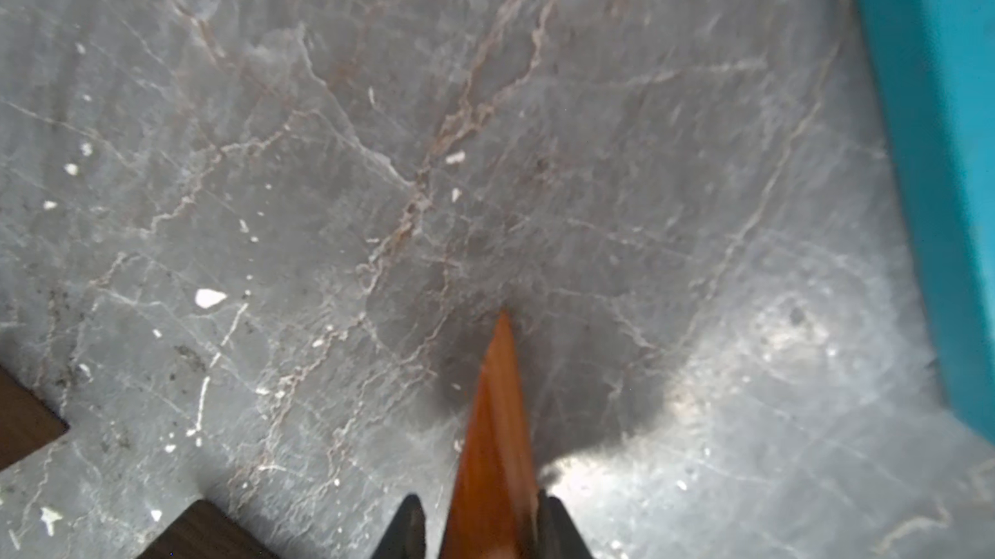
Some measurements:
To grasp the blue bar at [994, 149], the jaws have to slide right.
